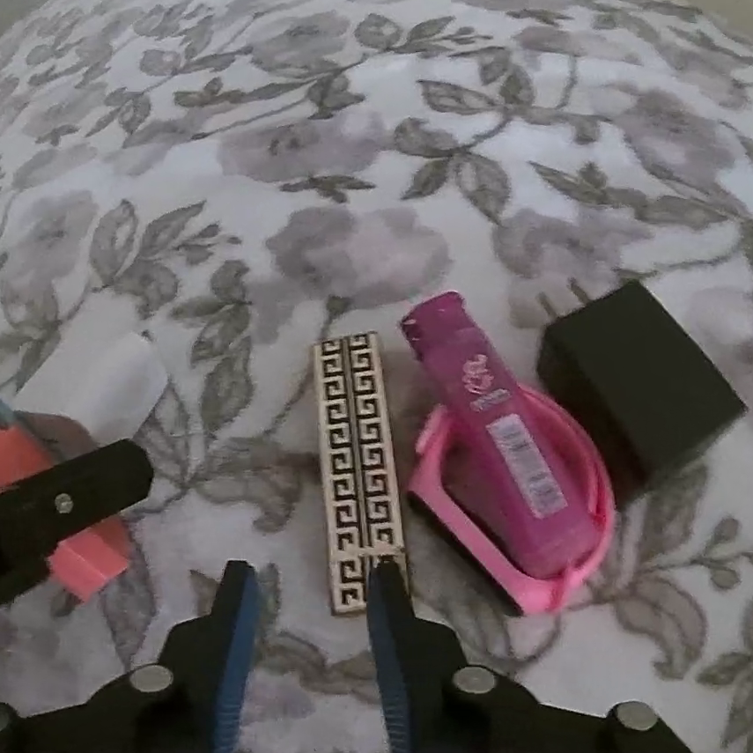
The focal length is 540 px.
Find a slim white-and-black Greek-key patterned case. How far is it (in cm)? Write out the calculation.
Pixel: (360, 476)
Opposite edges: (321, 476), (395, 470)
Size in the image = sqrt((395 - 321)**2 + (476 - 470)**2) = 74 px
Physical size ~ 2.0 cm
Depth = focal length * physical size / size in the image = 540 * 2.0 / 74 = 14.6 cm
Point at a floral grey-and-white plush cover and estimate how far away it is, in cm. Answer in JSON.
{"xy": [385, 106], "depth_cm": 21.7}
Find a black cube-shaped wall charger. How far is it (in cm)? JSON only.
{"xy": [640, 387], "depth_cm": 12.0}
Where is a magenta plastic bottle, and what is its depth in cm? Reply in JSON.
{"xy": [499, 440], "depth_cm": 12.7}
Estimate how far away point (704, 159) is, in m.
0.165
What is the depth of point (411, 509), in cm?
15.2
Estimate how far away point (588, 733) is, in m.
0.066
